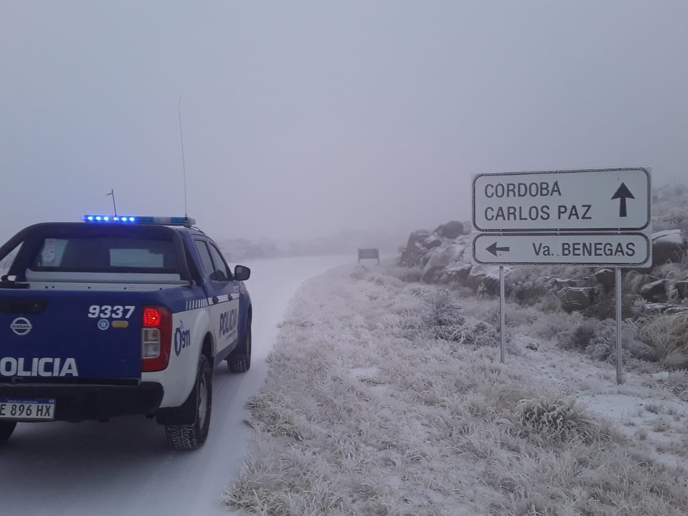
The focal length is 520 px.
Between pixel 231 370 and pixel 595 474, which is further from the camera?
pixel 231 370

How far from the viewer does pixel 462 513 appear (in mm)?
3712

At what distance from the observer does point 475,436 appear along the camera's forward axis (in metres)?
4.92

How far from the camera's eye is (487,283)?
14485mm

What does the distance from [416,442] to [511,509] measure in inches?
48.1

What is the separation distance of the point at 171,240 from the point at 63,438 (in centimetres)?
220

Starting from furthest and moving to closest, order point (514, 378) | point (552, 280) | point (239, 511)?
point (552, 280) → point (514, 378) → point (239, 511)

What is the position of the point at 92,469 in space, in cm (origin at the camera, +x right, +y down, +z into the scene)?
(-213, 179, 444)

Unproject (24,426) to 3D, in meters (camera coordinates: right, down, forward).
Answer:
(-3.33, 1.76, 5.46)

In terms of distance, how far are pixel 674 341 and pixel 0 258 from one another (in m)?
8.97

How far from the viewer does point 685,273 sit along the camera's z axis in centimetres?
1047

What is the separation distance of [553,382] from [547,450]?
2500 mm

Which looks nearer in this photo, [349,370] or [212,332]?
[212,332]

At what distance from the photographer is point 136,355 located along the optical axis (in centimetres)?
383

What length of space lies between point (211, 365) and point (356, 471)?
181cm

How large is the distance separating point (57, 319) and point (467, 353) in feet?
19.8

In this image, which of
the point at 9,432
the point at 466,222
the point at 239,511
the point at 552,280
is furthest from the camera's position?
the point at 466,222

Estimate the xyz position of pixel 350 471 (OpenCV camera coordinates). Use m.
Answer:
(0.05, 1.74, 4.26)

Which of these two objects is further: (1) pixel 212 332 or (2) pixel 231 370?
(2) pixel 231 370

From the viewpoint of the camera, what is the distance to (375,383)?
702 cm

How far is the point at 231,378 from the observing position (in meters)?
7.62

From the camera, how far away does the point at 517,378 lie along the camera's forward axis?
6.99 metres

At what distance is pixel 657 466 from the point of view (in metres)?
4.38
